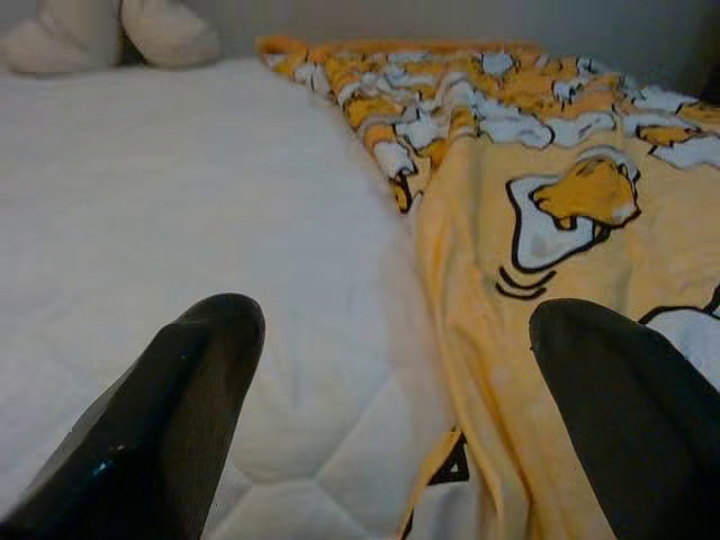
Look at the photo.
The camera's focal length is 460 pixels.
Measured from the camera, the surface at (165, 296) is 373mm away.
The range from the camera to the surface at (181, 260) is 416mm.
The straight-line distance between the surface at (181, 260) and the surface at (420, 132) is 346mm.
